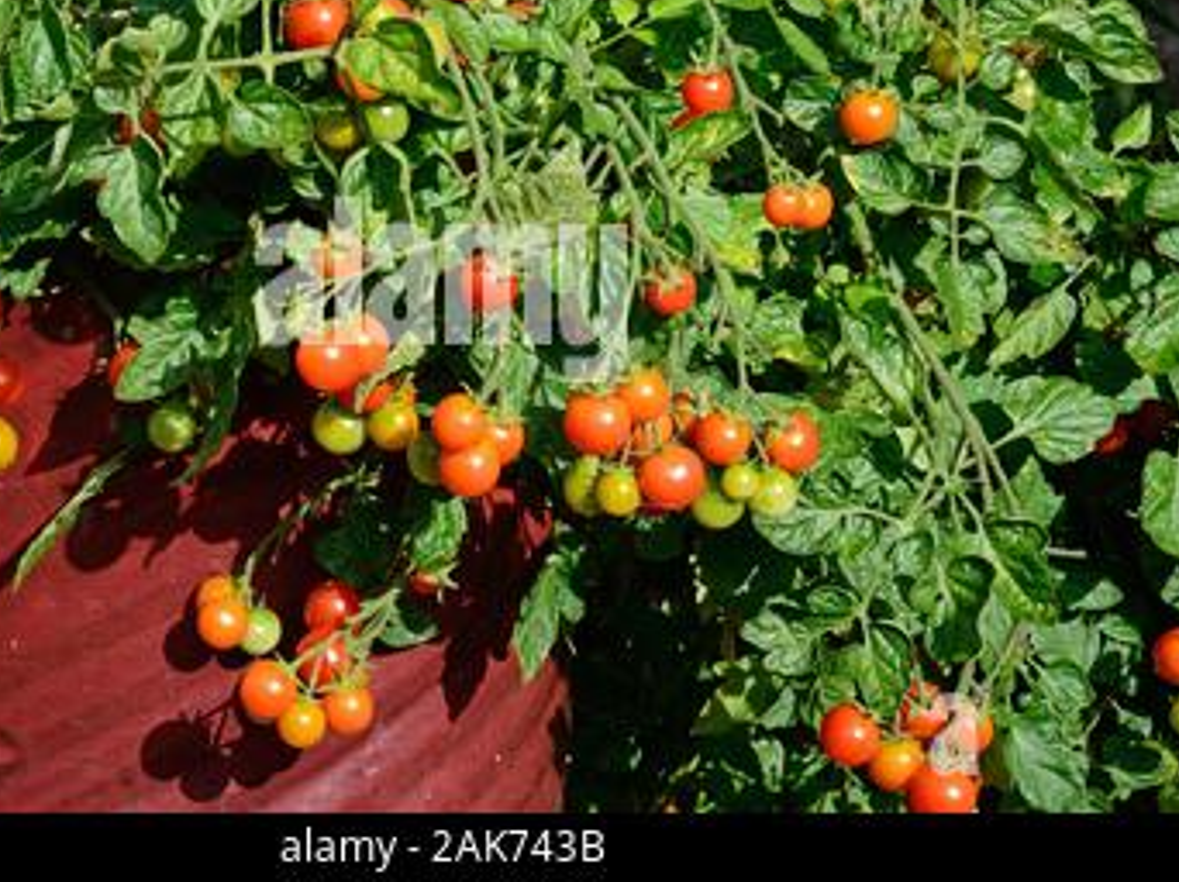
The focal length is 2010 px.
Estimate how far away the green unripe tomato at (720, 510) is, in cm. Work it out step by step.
Opposite edges: (696, 500), (738, 522)
Real span ≈ 2.9 cm
Span in pixels = √((738 − 696)² + (522 − 500)²) = 47 px
Depth = focal length × real span ÷ span in pixels = 2010 × 2.9 ÷ 47 = 124.0 cm
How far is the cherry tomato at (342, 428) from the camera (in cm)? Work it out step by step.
Opposite edges: (310, 428), (366, 428)
Real span ≈ 3.3 cm
Span in pixels = 366 − 310 = 56 px
Depth = focal length × real span ÷ span in pixels = 2010 × 3.3 ÷ 56 = 118.4 cm
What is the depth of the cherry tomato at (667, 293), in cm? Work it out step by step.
Opposite edges: (642, 293), (698, 293)
Real span ≈ 3.2 cm
Span in pixels = 698 − 642 = 56 px
Depth = focal length × real span ÷ span in pixels = 2010 × 3.2 ÷ 56 = 114.9 cm
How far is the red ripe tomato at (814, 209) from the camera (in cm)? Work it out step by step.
Opposite edges: (815, 181), (815, 230)
Real span ≈ 3.2 cm
Span in pixels = 230 − 181 = 49 px
Depth = focal length × real span ÷ span in pixels = 2010 × 3.2 ÷ 49 = 131.3 cm
